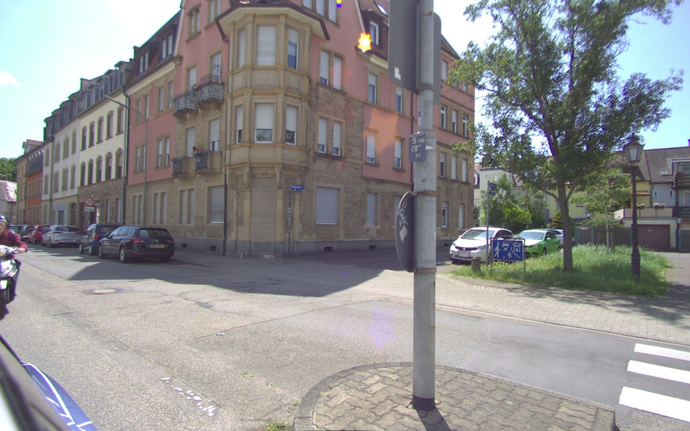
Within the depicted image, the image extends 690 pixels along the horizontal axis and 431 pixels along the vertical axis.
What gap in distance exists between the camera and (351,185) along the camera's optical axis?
18.9m

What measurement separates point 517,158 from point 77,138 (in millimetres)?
38619

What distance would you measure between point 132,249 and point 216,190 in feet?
17.9

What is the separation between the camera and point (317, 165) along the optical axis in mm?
17370

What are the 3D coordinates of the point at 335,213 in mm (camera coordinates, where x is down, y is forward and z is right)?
(-41, 18419, -196)

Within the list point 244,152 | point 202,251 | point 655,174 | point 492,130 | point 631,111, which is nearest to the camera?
point 631,111

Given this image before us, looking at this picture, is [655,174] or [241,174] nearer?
[241,174]

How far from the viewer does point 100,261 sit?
14.3 meters

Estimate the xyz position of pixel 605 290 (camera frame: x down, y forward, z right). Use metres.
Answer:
(1.79, 8.66, 6.42)

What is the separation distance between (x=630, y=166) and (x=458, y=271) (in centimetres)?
649

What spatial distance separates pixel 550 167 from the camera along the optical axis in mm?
14988

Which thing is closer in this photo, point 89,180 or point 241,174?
point 241,174

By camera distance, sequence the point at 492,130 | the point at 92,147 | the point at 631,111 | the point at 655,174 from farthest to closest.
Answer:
the point at 655,174
the point at 92,147
the point at 492,130
the point at 631,111

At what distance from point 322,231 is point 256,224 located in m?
3.29

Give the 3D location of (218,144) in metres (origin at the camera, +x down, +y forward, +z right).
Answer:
(-3.46, 18.35, -6.22)

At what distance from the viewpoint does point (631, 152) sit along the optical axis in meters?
11.9

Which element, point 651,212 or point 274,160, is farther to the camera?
point 651,212

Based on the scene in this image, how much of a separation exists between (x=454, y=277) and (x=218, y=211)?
12.1 m

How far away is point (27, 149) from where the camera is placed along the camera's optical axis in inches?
2144

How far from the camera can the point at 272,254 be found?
15789 millimetres

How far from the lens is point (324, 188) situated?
17.9 metres

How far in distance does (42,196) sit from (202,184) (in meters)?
37.8

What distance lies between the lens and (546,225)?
31.1 meters
